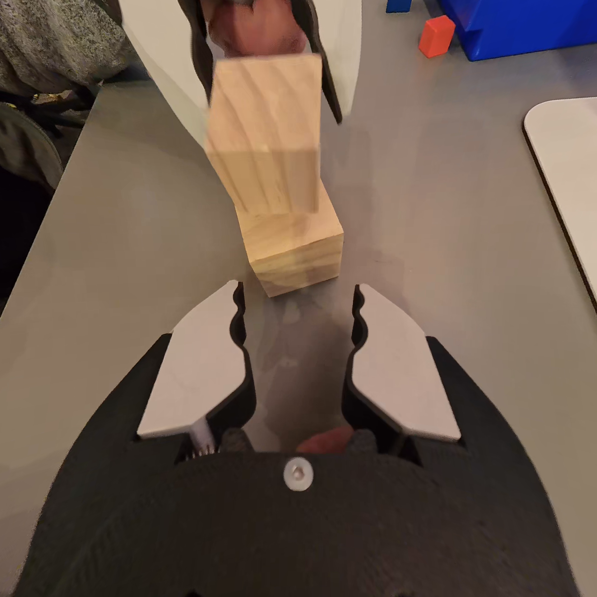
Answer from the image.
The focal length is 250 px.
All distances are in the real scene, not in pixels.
<question>Work out how far point (x=400, y=1) is from point (x=515, y=228).</question>
<answer>Just about 11.6 inches.</answer>
<question>Which one is more in the foreground, point (x=515, y=228) or point (x=148, y=176)?</question>
<answer>Going with point (x=515, y=228).</answer>
<question>Who's farther from the camera here, point (x=325, y=312) or point (x=11, y=191)?</question>
<answer>I think point (x=11, y=191).</answer>
<question>I want to know how far point (x=595, y=543) is from the camera.</question>
<answer>About 4.5 inches.</answer>
<question>Let me know the depth of point (x=120, y=136).</question>
<answer>Roughly 9.8 inches from the viewpoint.</answer>
